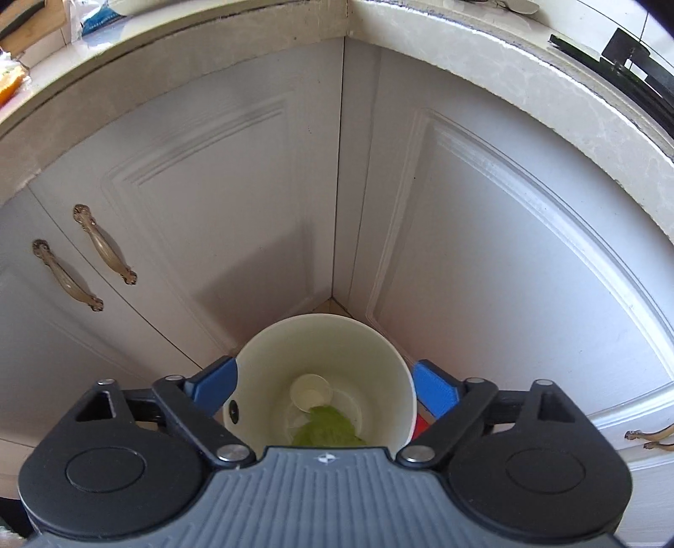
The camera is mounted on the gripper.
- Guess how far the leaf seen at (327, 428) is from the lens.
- 52.4 centimeters
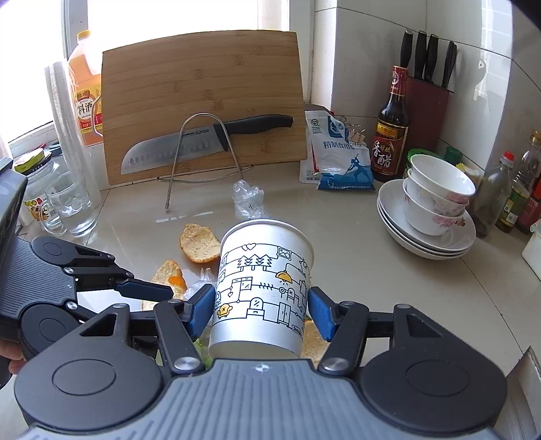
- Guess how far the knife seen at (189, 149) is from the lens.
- 37.9 centimeters
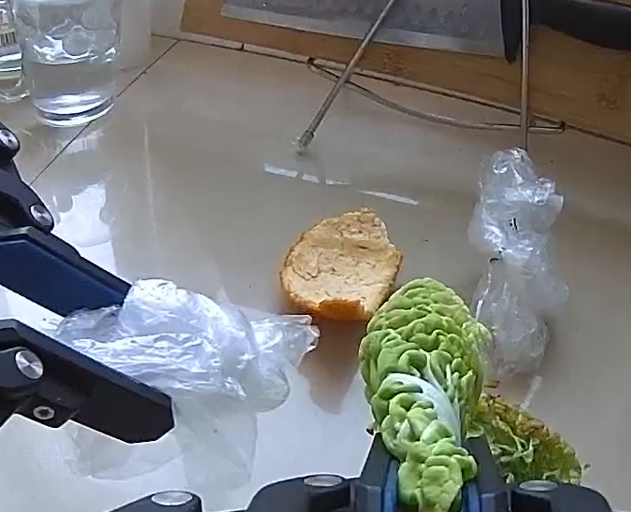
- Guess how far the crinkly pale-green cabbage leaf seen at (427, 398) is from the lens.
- 13.9 centimeters
